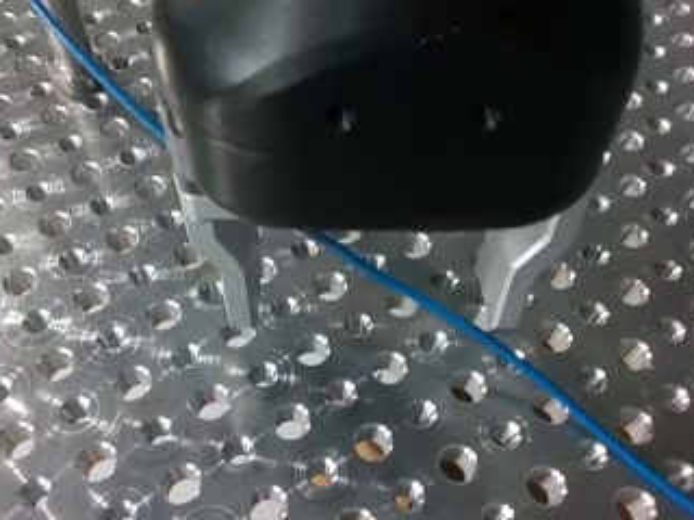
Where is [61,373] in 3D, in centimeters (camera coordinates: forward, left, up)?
(16.1, 7.1, -2.8)

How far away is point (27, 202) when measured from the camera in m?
0.190

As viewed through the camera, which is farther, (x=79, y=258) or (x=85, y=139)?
(x=85, y=139)

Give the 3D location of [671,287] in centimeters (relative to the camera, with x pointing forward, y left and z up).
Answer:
(18.7, -9.0, -0.8)

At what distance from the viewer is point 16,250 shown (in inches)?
7.12

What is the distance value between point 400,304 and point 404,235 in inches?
0.91

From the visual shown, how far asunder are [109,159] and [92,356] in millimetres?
68

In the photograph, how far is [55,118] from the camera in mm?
212

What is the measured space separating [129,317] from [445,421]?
0.085 metres

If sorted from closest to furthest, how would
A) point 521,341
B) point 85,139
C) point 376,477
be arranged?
point 376,477
point 521,341
point 85,139

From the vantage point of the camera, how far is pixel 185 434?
0.154m

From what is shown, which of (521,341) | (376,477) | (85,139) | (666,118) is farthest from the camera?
(666,118)

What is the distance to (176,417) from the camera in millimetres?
156

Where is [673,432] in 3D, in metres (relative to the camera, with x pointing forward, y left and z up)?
(0.162, -0.079, -0.042)

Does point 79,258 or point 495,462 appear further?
point 79,258

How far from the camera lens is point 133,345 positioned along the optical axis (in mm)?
166

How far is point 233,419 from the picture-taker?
0.157 metres

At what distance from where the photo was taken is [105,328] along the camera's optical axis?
0.553 feet

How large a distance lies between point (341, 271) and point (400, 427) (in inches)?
1.85

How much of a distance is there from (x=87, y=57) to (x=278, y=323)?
110 mm

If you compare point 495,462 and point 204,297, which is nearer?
point 495,462

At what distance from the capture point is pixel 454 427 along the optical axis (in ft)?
0.521

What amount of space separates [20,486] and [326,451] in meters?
0.069
